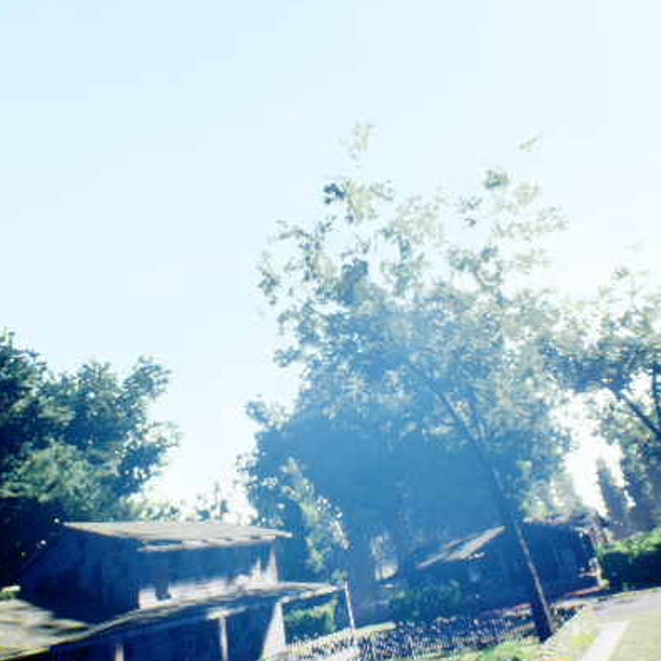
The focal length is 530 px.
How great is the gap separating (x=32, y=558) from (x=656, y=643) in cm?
3093

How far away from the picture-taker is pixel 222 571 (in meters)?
30.0

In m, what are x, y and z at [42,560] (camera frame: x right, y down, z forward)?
(-16.18, 13.13, 30.41)

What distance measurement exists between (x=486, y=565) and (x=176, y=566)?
37.8m

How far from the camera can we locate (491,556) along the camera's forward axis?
5382cm

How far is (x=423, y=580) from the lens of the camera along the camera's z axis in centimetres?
5709

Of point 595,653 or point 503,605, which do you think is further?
point 503,605

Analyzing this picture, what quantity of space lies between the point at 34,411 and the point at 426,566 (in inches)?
1645

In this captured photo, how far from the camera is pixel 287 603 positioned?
58.3 metres

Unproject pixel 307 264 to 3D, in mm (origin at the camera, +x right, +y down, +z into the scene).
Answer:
(-1111, -3299, 28334)

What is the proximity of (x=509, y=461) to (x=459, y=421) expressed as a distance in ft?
176

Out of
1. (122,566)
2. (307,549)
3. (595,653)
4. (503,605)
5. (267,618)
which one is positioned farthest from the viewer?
(307,549)

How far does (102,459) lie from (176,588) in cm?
1865

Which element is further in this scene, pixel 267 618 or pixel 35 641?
pixel 267 618

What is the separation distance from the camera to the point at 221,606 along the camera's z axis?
23.2m

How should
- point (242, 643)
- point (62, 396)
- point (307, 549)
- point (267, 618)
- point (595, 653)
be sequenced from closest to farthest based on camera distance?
point (595, 653), point (242, 643), point (267, 618), point (62, 396), point (307, 549)

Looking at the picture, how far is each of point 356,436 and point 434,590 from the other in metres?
28.9

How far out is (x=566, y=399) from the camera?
60.5 metres

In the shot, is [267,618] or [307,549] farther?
[307,549]

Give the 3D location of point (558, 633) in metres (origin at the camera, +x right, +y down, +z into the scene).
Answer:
(8.50, 11.36, 18.96)

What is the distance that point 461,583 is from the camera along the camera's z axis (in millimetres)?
54750

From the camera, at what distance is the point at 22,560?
4187 centimetres

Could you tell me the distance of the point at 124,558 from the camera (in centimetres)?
2678
